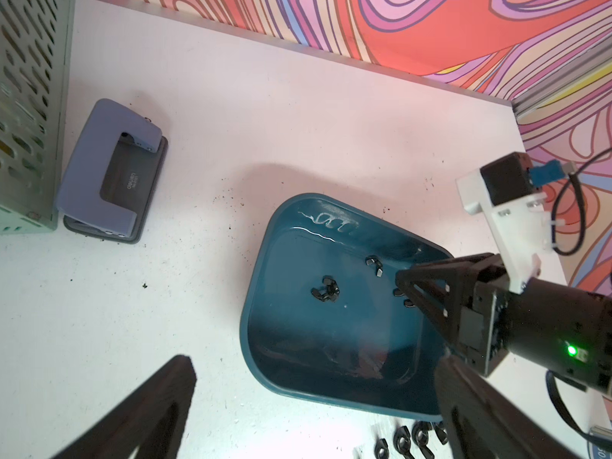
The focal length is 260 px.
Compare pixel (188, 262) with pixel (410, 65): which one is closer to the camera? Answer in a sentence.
In the comparison between pixel (188, 262) and pixel (410, 65), the closer to the camera is pixel (188, 262).
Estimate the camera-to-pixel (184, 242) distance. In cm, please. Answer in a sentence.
Pixel (184, 242) appears at a camera distance of 25.8 centimeters.
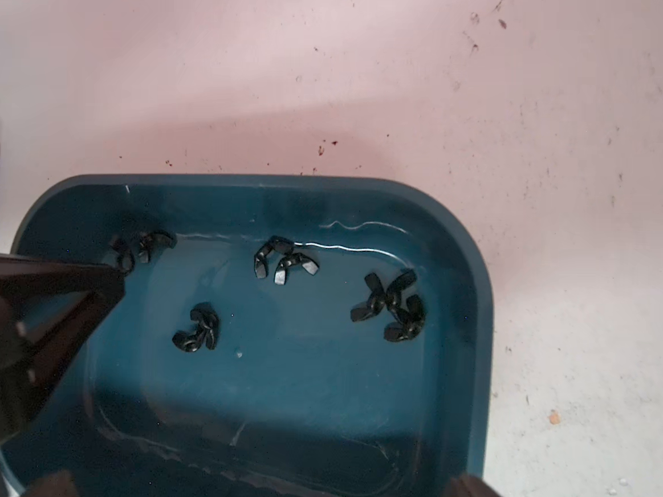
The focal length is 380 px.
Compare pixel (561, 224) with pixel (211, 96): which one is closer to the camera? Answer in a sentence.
In the comparison between pixel (561, 224) and pixel (211, 96), the closer to the camera is pixel (561, 224).
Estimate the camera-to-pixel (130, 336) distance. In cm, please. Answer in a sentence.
Pixel (130, 336) appears at a camera distance of 24.4 centimeters.
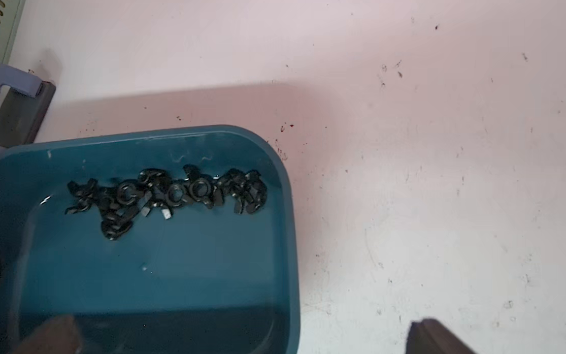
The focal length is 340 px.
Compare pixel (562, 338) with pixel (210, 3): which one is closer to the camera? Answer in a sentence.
In the comparison between pixel (562, 338) and pixel (210, 3), the closer to the camera is pixel (562, 338).
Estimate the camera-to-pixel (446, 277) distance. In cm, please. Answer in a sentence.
Pixel (446, 277) appears at a camera distance of 27.2 centimeters.
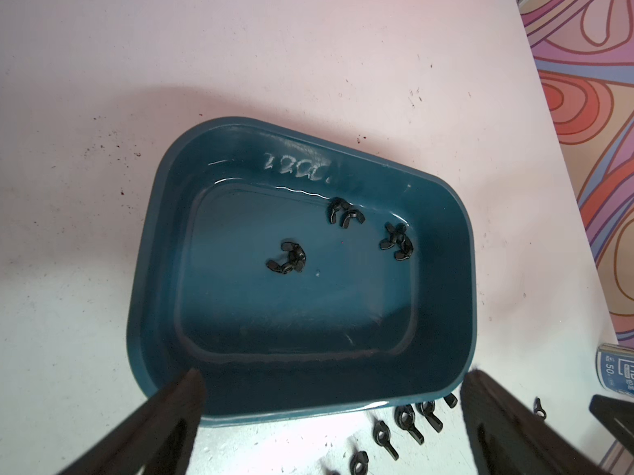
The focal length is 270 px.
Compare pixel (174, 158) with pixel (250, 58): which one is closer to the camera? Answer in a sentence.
In the comparison between pixel (174, 158) and pixel (250, 58), the closer to the camera is pixel (174, 158).
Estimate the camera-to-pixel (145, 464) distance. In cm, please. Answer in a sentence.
Pixel (145, 464) appears at a camera distance of 7.5 centimeters.
